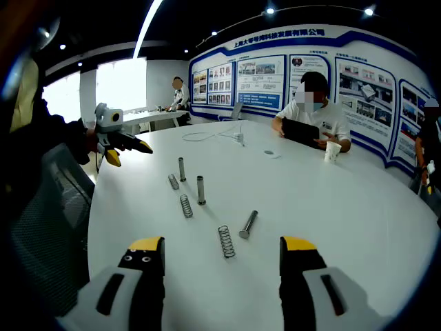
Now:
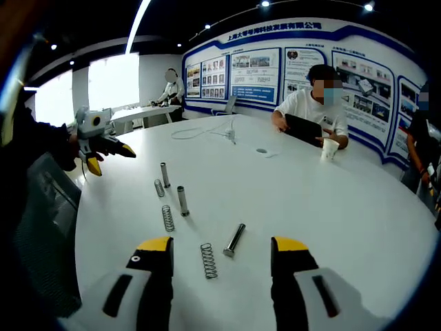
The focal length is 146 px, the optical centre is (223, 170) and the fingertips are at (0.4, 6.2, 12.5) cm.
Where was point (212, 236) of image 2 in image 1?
[227, 222]
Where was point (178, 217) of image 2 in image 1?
[195, 205]
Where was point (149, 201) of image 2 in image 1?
[163, 194]
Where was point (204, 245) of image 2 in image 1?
[221, 228]
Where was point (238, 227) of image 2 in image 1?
[251, 213]
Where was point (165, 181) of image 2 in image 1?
[181, 174]
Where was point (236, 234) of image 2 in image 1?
[250, 218]
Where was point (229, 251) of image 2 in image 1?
[244, 232]
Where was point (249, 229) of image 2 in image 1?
[261, 217]
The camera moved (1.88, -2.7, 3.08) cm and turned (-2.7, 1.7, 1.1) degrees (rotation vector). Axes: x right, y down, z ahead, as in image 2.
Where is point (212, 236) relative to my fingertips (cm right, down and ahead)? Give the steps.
Match in image 1: (227, 222)
Lens distortion: too large to triangulate
Depth: about 21.0 cm
Right of the camera: about -1.6 cm
Down from the camera: about 10.3 cm
Offset = (right, down, depth) - fingertips = (-1.6, 10.3, 21.0) - (0.4, 6.2, 12.5) = (-2.0, 4.1, 8.5) cm
If I closed now, would that point be between the fingertips? no
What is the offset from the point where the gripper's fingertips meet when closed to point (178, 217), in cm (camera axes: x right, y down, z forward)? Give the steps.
Match in image 1: (195, 205)
Lens distortion: too large to triangulate
Depth: about 24.0 cm
Right of the camera: about -8.0 cm
Down from the camera: about 8.3 cm
Offset = (right, down, depth) - fingertips = (-8.0, 8.3, 24.0) - (0.4, 6.2, 12.5) = (-8.4, 2.1, 11.5) cm
If I closed now, would that point be between the fingertips? no
